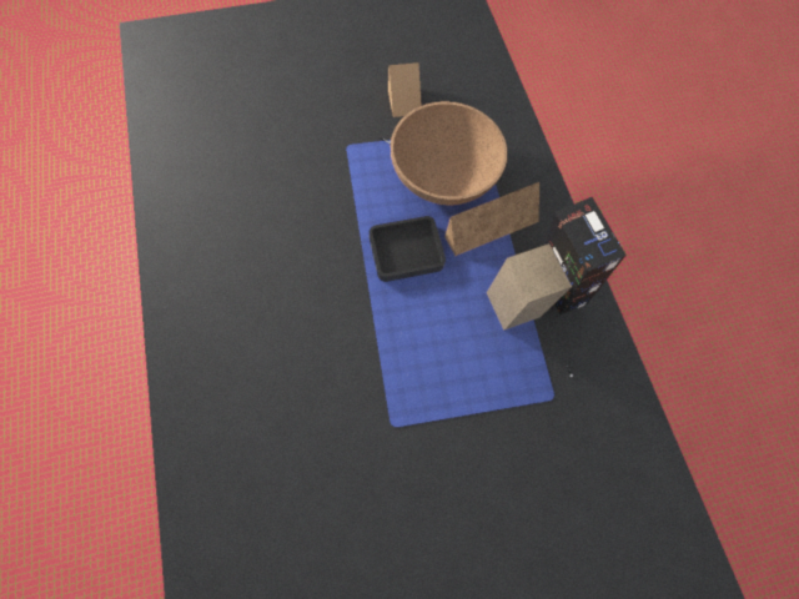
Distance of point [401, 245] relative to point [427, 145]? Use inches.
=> 7.5
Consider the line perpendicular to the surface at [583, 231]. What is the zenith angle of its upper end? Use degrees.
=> 13
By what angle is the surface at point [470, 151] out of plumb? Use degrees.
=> 51
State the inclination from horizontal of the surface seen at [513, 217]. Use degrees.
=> 60
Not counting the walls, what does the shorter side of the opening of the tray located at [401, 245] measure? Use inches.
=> 3.1
